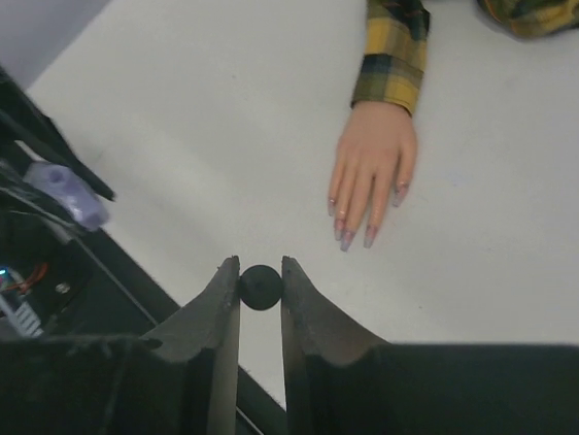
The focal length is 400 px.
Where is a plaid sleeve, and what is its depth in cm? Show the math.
Location: (398, 19)
Endpoints: (367, 33), (425, 41)
Size in pixels = √((425 - 367)² + (41 - 33)²) = 59 px
Actual size ≈ 7.1 cm
Distance = focal length · actual size / size in pixels = 400 · 7.1 / 59 = 48.1 cm
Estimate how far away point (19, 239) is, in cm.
48.5
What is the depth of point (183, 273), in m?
0.483
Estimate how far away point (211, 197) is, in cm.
50.5
